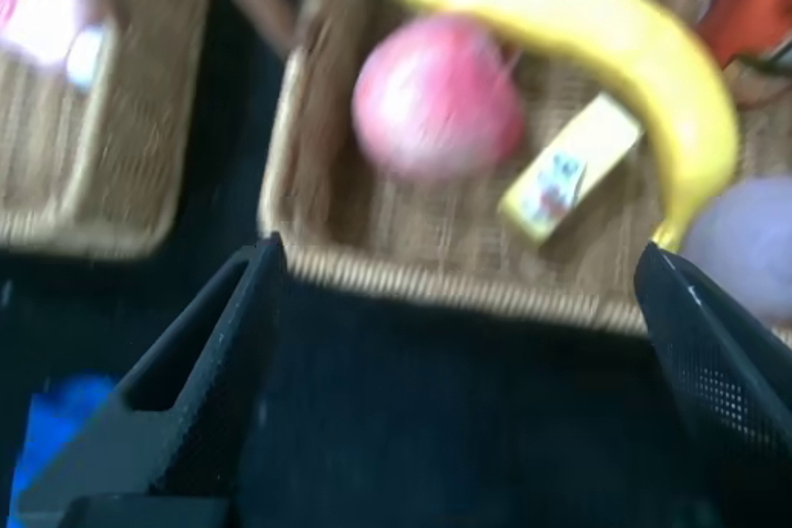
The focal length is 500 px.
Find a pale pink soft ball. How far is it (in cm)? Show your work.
Pixel: (438, 114)
Edge pixels: (354, 125), (510, 78)
Apparent size = sqrt((510 - 354)^2 + (125 - 78)^2) = 163 px
Real size: about 6.7 cm
Distance = focal length * real size / apparent size = 500 * 6.7 / 163 = 20.6 cm
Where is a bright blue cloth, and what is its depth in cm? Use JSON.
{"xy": [63, 407], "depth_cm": 23.8}
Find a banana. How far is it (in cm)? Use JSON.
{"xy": [627, 37], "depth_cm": 20.6}
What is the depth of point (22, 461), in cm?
23.5
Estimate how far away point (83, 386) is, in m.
0.255
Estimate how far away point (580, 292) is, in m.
0.247
